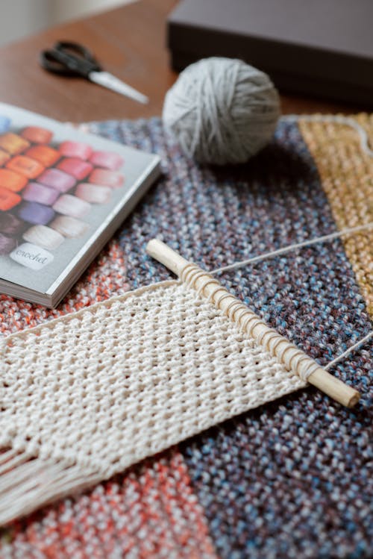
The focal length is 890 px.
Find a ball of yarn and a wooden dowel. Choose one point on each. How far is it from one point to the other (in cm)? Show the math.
Ball of yarn: pixel (222, 111), depth: about 74.8 cm
Wooden dowel: pixel (254, 325), depth: about 66.2 cm
Offset in the image plane: about 17.6 cm
Depth offset = 74.8 - 66.2 = 8.6 cm
Straight-line distance = sqrt(offset in the image plane^2 + depth offset^2) = sqrt(17.6^2 + 8.6^2) = 19.6 cm
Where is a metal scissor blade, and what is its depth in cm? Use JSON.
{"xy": [117, 86], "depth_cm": 87.7}
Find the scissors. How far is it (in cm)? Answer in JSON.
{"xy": [84, 68], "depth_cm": 88.5}
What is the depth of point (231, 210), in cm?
76.3
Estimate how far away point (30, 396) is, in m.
0.622
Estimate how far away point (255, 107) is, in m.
0.756
